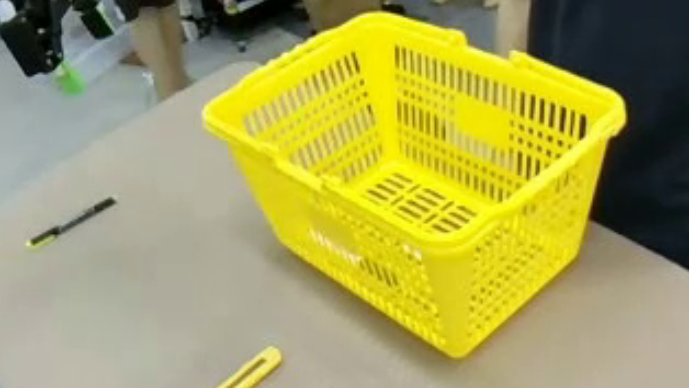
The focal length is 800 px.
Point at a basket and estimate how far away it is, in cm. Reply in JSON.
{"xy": [424, 165], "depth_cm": 93.0}
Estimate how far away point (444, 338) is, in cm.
71.8
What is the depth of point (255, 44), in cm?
323.2
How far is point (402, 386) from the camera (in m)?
0.737
